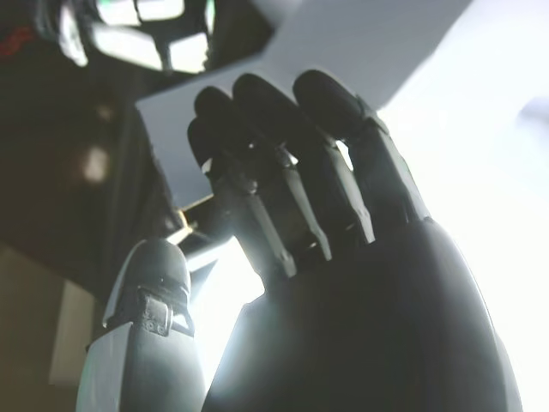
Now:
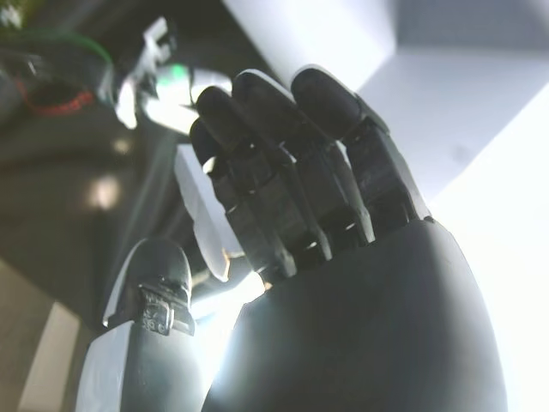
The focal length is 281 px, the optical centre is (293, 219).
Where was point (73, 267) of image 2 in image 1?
[67, 238]
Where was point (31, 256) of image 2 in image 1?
[22, 232]
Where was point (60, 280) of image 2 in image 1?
[57, 252]
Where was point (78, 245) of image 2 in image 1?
[67, 215]
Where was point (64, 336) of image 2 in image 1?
[81, 310]
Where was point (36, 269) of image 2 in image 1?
[30, 244]
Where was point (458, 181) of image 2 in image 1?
[440, 47]
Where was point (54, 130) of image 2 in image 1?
[14, 95]
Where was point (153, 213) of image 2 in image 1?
[136, 174]
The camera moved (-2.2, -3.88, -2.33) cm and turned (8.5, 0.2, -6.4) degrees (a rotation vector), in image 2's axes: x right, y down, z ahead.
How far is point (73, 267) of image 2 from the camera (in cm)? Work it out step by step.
In image 1: (67, 238)
Lens distortion: small
Without the rotation = (67, 238) rotated by (-8.5, -0.2, 6.4) degrees = (59, 255)
Disparity in x = 59 − 73 = -14 px
Pixels from centre = 59 − 293 = -234 px
Depth = (focal length × move right − pixels from centre × move ahead) / disparity = (281 × (-2.2) − (-234) × (-2.33)) / (-14) = (-618.2 − 545.22) / (-14) = -1163.42 / (-14) = 83.1 cm
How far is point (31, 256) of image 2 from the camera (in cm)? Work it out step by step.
In image 1: (22, 232)
Lens distortion: small
Without the rotation = (22, 232) rotated by (-8.5, -0.2, 6.4) degrees = (15, 243)
Disparity in x = 15 − 31 = -16 px
Pixels from centre = 15 − 293 = -278 px
Depth = (focal length × move right − pixels from centre × move ahead) / disparity = (281 × (-2.2) − (-278) × (-2.33)) / (-16) = (-618.2 − 647.74) / (-16) = -1265.94 / (-16) = 79.1 cm
